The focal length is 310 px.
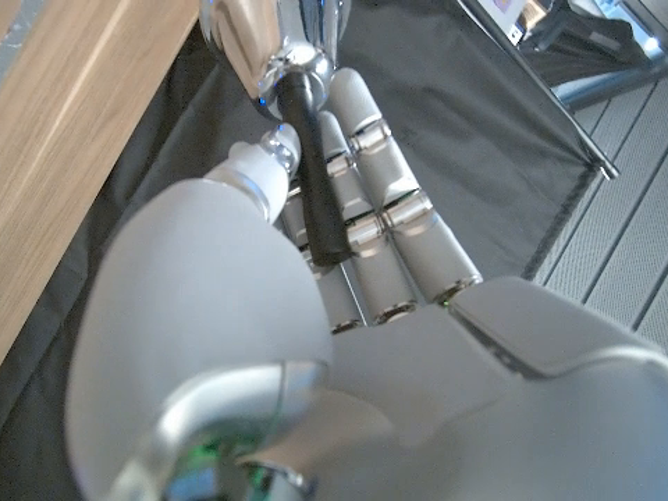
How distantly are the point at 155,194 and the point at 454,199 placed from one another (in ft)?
1.882

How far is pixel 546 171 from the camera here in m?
0.707

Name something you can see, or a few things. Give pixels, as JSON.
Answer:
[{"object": "handbell", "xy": [299, 98]}]

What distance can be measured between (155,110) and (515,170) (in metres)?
0.710

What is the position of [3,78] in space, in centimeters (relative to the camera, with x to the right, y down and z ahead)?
(-30.5, -14.6, 25.9)

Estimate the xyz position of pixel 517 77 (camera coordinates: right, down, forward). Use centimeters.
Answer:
(35.9, -31.6, 66.4)

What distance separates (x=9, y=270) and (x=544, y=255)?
0.959 meters

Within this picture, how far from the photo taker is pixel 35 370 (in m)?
0.498

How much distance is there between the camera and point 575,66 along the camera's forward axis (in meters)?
1.645

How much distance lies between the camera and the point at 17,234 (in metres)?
0.366

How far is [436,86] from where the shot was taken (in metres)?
0.624

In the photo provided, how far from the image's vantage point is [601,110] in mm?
1605

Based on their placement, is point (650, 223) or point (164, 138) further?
point (650, 223)

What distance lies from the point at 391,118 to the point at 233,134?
30.0cm

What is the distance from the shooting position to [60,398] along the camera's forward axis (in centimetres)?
51.1

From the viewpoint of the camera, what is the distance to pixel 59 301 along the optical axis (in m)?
0.500

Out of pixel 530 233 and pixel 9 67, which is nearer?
pixel 9 67

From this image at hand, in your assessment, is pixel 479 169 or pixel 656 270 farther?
pixel 656 270
